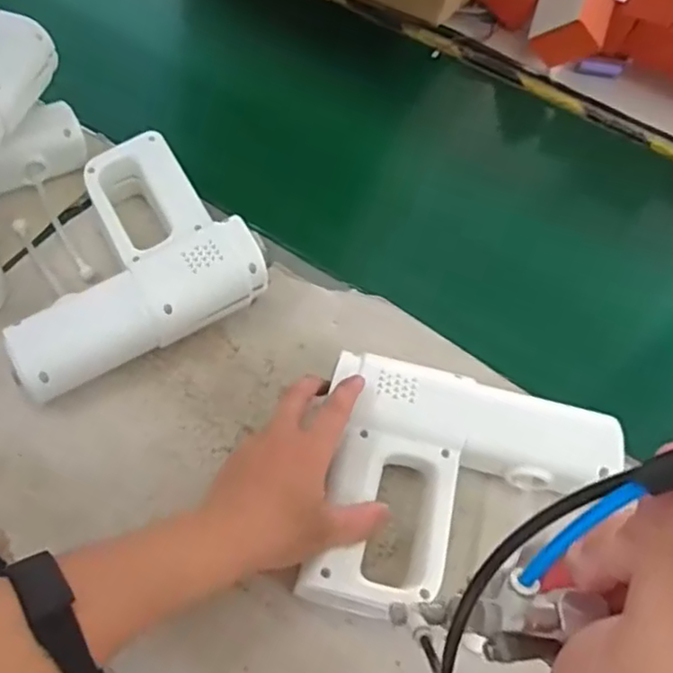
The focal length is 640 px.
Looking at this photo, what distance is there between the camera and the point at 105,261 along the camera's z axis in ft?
1.82

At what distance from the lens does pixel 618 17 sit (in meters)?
0.84

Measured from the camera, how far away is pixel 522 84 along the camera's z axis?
0.82 meters

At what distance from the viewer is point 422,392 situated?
18.99 inches

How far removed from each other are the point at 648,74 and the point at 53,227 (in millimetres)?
767

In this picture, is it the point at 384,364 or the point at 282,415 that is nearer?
the point at 282,415

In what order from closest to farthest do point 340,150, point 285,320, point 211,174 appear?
point 285,320, point 211,174, point 340,150

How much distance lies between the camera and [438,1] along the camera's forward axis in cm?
74.7

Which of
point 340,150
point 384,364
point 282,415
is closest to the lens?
point 282,415

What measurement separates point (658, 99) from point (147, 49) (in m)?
0.66

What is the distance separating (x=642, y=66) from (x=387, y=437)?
688 mm

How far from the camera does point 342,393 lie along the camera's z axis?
1.459 ft

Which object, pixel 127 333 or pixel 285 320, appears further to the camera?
pixel 285 320

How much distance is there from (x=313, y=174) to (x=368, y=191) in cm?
8.4

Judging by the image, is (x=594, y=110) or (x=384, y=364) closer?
(x=384, y=364)

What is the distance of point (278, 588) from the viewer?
44.1 centimetres

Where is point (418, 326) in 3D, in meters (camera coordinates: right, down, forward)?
(0.067, -0.009, 0.573)

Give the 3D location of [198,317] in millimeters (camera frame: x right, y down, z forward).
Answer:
(-114, -15, 505)

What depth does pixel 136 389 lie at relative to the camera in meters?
0.50

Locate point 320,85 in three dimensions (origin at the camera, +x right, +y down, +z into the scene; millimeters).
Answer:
(-25, -317, 808)

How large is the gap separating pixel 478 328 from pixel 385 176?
0.25m

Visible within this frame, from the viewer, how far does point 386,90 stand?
0.84 meters

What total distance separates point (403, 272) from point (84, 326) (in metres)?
0.54
